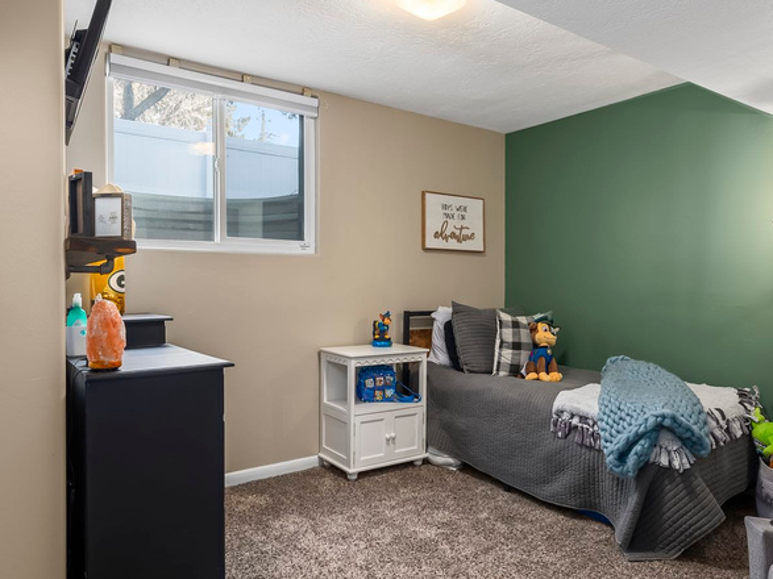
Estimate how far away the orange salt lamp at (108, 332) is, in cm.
182.1
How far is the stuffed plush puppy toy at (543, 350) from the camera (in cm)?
382.8
